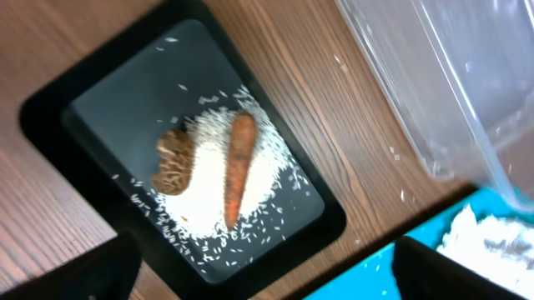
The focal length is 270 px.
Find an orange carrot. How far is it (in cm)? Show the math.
Pixel: (239, 167)
Endpoints: (226, 169), (247, 172)
Size in pixels = √((247 - 226)² + (172 - 169)²) = 21 px
Real size ≈ 2.1 cm
Depth = focal length · real size / size in pixels = 270 · 2.1 / 21 = 27.0 cm
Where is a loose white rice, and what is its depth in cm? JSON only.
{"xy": [263, 180], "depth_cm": 29.3}
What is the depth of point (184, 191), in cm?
28.0
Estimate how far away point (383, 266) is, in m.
0.334
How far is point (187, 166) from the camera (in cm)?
26.1
